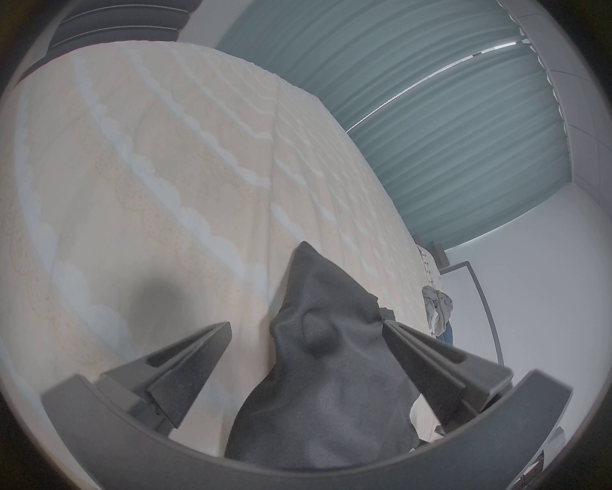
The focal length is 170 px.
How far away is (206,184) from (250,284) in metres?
0.078

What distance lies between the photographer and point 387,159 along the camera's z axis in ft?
4.189

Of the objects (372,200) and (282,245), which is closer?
(282,245)

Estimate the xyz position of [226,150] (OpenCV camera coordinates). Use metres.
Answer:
(-0.072, -0.087, 0.130)

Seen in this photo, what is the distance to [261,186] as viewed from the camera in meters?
0.145

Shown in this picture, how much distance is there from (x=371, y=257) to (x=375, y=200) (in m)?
0.376

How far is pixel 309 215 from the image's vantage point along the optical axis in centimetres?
18.8

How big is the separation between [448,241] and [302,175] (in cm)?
211.3

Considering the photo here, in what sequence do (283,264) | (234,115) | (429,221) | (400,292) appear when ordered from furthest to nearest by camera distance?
1. (429,221)
2. (400,292)
3. (234,115)
4. (283,264)

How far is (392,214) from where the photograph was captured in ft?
2.721

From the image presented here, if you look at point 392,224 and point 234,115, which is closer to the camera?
point 234,115

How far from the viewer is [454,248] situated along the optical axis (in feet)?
4.926

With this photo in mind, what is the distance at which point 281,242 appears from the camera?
14.3 cm

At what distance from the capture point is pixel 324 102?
3.716 ft

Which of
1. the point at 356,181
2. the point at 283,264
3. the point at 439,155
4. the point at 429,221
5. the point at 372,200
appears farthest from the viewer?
the point at 429,221

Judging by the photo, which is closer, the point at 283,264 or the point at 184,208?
the point at 184,208

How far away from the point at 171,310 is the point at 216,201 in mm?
75

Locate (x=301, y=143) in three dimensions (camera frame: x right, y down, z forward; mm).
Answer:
(-7, -184, 269)

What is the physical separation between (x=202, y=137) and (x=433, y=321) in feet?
3.028

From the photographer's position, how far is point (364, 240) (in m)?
0.301

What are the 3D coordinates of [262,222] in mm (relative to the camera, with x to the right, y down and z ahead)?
(-34, -19, 130)

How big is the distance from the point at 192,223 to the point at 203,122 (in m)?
0.110

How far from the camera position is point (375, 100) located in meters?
1.003
